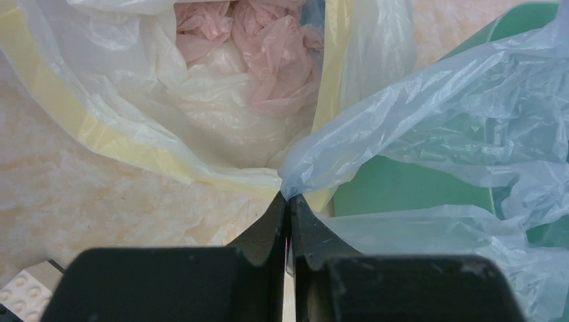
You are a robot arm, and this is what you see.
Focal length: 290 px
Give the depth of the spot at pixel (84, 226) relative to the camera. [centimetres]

32.9 centimeters.

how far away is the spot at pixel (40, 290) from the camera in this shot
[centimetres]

27.4 centimeters.

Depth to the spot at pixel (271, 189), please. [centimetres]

34.8 centimeters.

